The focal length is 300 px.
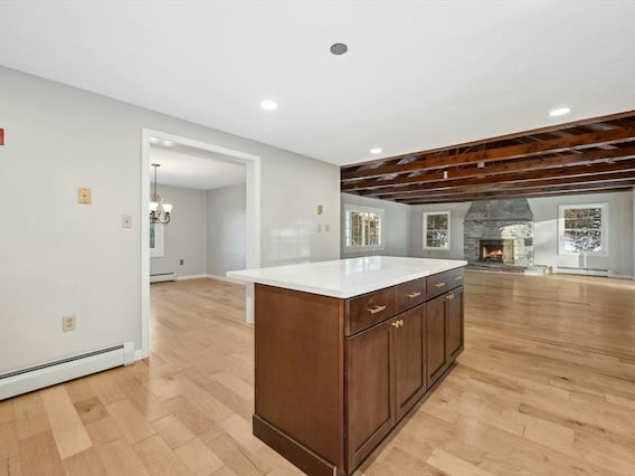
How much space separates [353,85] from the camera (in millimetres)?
2453

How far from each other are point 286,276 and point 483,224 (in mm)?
10132

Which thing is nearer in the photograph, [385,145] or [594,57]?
[594,57]

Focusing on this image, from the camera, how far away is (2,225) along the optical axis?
6.71 feet

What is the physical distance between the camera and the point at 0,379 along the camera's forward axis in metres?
2.02

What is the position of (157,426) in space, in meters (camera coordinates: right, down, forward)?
(-0.97, 1.13, 1.77)

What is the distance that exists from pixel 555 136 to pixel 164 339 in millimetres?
5989

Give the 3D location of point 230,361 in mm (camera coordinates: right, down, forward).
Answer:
(-800, 1130, 2717)

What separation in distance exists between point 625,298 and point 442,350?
558cm

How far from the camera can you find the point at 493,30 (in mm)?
1815

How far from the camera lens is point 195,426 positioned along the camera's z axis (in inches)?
70.3

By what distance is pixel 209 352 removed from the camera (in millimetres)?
2903

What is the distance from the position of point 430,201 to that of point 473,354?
8.25 m

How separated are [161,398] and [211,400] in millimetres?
362

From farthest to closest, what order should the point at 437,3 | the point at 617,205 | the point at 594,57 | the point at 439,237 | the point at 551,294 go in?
the point at 439,237
the point at 617,205
the point at 551,294
the point at 594,57
the point at 437,3

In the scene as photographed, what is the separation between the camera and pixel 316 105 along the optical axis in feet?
9.29

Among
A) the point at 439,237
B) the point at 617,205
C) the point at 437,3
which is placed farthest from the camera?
the point at 439,237

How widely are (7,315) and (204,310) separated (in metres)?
2.54

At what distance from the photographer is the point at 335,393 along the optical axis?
1381 millimetres

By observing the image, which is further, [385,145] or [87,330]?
[385,145]

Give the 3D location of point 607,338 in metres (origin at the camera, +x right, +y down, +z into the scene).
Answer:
(3.23, 1.12, 3.50)

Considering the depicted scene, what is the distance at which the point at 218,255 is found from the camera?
763 centimetres

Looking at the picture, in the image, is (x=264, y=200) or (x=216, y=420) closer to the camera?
(x=216, y=420)
